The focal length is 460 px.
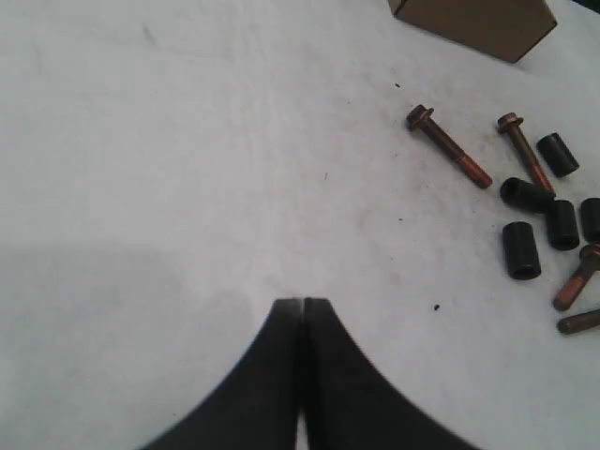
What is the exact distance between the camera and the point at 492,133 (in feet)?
1.25

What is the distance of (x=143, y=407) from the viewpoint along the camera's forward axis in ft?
0.56

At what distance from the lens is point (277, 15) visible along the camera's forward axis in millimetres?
333

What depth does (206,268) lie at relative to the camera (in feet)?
0.69

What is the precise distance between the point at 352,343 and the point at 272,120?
0.665 feet

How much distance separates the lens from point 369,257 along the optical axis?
256mm

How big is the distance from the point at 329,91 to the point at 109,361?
0.717 feet

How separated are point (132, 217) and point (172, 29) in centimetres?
13.3

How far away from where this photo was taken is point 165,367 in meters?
0.18

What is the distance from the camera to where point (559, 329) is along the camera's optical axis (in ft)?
0.96

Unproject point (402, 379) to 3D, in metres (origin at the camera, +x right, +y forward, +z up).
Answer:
(0.053, 0.225, -0.083)

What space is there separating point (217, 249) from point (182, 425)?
0.502 ft

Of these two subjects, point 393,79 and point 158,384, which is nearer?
point 158,384

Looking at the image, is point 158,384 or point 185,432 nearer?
point 185,432

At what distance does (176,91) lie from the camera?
25.6 cm

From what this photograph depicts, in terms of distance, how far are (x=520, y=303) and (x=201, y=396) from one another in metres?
0.21

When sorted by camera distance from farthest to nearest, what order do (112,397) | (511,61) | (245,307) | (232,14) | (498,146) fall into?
(511,61)
(498,146)
(232,14)
(245,307)
(112,397)

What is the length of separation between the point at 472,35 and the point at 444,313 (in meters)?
0.28

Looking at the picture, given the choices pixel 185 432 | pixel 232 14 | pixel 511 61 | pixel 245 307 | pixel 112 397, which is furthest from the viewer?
pixel 511 61

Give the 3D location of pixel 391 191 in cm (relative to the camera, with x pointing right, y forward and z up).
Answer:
(6.2, 29.1, 1.1)

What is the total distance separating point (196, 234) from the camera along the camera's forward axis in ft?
0.71

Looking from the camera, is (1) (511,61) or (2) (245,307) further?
(1) (511,61)

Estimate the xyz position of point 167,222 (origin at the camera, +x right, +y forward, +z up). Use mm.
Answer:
(-59, 214, -6)
